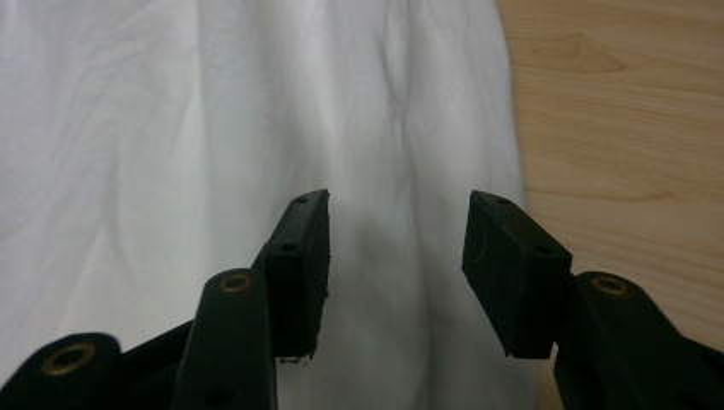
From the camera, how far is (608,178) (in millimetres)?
133

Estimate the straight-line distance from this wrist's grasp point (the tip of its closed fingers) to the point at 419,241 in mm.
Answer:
15

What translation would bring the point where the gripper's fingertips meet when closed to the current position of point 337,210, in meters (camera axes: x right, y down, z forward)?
(-0.017, -0.004, 0.010)

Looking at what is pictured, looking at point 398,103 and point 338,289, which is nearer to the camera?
point 338,289

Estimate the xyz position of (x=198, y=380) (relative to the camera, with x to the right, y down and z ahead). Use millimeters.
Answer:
(-22, 24, 50)

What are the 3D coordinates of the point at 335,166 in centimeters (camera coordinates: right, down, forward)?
(-0.9, -1.4, 13.3)

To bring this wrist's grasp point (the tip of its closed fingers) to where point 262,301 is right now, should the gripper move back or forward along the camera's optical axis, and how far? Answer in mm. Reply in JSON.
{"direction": "back", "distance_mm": 49}

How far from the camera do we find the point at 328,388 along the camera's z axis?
0.314 ft

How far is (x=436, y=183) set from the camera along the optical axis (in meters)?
0.137

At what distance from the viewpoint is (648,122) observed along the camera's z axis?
143mm

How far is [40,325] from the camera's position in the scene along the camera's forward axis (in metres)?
0.127

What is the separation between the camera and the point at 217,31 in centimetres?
17.4

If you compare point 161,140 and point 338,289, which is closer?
point 338,289

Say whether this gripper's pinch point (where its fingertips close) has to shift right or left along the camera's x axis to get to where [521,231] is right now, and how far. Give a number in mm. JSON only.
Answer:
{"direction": "right", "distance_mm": 25}

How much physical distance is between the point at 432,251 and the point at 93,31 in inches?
7.97

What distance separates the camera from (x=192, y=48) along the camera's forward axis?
6.86 inches

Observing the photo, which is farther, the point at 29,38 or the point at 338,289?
the point at 29,38

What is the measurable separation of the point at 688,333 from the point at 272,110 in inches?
6.29

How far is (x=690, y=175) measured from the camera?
0.131 m

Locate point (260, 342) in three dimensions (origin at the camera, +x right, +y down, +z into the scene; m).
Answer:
(-0.015, 0.021, 0.055)

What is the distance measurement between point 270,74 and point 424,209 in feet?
0.298

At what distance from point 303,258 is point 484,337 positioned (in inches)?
2.12

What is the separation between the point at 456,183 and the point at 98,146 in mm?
152

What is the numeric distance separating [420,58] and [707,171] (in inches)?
4.52

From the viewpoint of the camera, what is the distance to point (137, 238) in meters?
0.143
